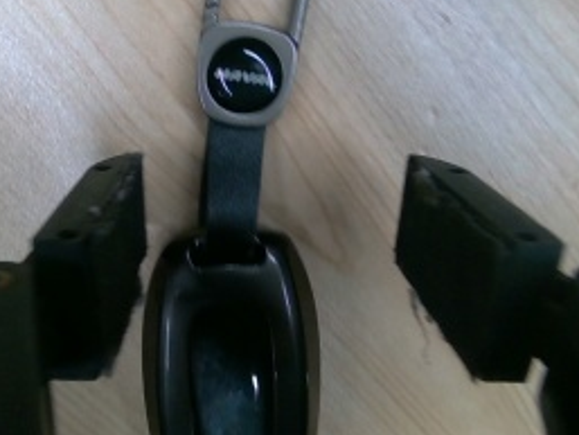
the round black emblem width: 1.5 cm
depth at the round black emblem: 10.1 cm
